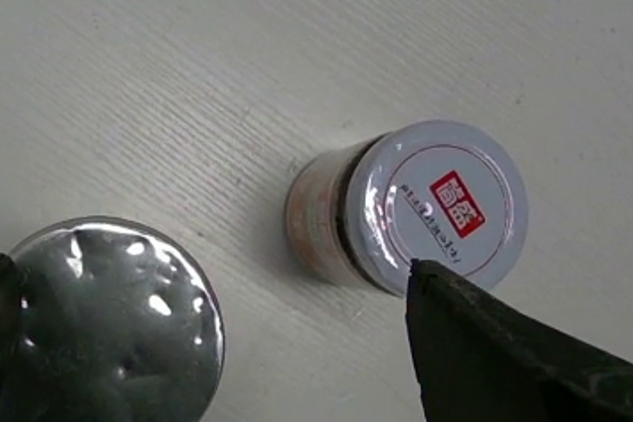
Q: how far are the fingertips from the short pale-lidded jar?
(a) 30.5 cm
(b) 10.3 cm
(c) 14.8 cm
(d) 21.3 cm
(b) 10.3 cm
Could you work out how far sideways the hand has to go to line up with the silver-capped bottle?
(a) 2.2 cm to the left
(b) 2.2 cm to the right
(a) 2.2 cm to the left
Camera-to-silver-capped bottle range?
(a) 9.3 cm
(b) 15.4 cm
(b) 15.4 cm
